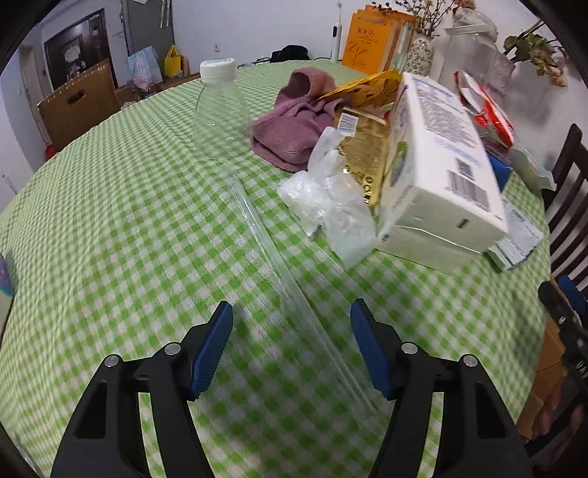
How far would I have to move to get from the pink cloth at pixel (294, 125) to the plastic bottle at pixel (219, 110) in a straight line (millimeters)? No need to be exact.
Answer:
70 mm
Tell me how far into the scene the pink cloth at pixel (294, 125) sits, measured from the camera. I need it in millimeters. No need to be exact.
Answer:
172 mm
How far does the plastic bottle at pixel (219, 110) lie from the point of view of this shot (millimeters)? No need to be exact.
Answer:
169 mm
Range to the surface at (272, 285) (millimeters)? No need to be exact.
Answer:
137 mm
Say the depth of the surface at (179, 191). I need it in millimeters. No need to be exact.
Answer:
182 mm
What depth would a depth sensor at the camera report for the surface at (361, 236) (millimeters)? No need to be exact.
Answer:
140 mm
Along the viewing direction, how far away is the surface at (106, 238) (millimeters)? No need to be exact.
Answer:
148 mm
